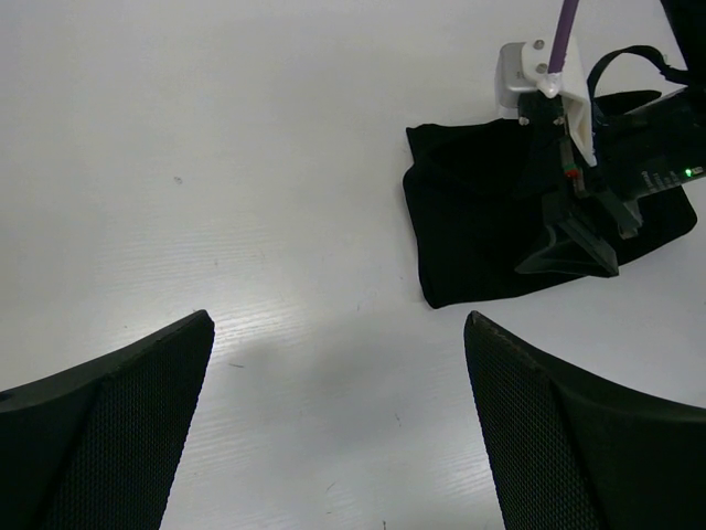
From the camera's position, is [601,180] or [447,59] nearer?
[601,180]

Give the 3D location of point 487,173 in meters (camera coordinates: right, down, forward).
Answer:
(0.132, -0.094, 0.426)

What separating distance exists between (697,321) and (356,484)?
0.405 metres

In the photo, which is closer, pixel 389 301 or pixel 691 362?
pixel 389 301

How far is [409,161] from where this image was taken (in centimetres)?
42.8

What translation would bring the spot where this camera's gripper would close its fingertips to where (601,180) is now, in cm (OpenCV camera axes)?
(15.9, -7.1, 11.5)

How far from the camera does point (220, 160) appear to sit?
15.32 inches

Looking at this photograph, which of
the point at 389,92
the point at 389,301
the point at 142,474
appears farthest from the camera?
the point at 389,92

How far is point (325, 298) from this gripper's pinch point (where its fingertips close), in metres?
0.238

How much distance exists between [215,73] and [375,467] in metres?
0.384

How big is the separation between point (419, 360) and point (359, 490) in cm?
12.2

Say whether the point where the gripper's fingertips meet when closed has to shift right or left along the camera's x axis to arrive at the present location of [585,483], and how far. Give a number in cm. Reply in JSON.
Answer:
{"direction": "right", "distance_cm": 4.4}

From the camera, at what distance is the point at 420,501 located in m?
0.372

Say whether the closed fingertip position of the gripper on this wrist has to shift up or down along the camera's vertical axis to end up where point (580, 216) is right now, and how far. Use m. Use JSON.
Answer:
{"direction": "up", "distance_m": 0.050}

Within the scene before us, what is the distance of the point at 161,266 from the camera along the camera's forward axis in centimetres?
36.3

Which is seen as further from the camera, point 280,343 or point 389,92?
point 389,92

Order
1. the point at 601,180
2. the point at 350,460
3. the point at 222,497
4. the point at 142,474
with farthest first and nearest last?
1. the point at 350,460
2. the point at 222,497
3. the point at 601,180
4. the point at 142,474

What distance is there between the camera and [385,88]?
0.436 m

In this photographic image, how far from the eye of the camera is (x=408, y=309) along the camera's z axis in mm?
401

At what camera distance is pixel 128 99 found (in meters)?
0.382

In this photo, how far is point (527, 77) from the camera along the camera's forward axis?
24.4cm

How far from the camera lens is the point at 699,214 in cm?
49.3

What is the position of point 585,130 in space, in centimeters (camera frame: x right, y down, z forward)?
(14.4, -8.6, 26.7)

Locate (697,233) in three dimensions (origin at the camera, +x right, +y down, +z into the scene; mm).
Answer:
(392, -40, 487)

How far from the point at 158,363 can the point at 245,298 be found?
0.268 m

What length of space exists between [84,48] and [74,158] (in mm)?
105

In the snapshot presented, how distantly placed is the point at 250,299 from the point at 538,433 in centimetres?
31.2
